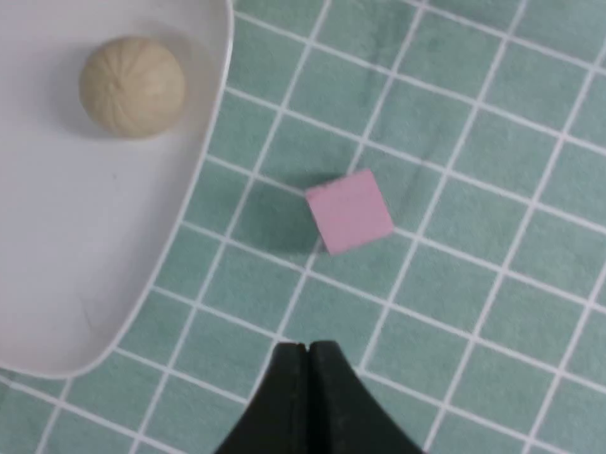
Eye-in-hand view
Q: How far away from the viewer does the spot at (x=421, y=261) sit? [mm]
A: 320
Q: How far away from the viewer does the spot at (x=36, y=69) sit? [mm]
A: 320
Q: How far away from the viewer does the spot at (x=127, y=249) sit? [mm]
A: 313
Q: How far away from the viewer does the spot at (x=408, y=75) sit? [mm]
A: 326
